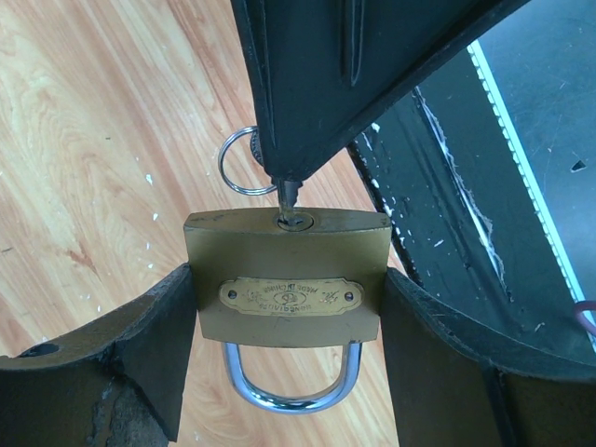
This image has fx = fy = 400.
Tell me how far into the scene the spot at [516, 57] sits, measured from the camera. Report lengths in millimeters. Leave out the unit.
326
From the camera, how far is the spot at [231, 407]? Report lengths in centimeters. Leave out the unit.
29.7
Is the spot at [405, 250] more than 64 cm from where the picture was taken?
Nope
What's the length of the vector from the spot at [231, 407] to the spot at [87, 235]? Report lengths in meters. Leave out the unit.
0.162
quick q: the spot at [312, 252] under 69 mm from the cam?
Nope
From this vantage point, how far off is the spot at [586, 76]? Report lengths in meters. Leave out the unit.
0.340
